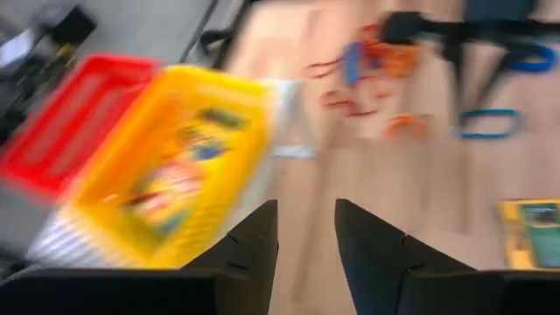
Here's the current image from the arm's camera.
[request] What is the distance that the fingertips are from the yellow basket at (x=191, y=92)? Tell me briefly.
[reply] The yellow basket at (x=191, y=92) sits 178mm from the gripper's fingertips.
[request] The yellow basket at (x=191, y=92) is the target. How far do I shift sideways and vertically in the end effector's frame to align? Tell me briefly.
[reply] It's 89mm to the left and 27mm up.
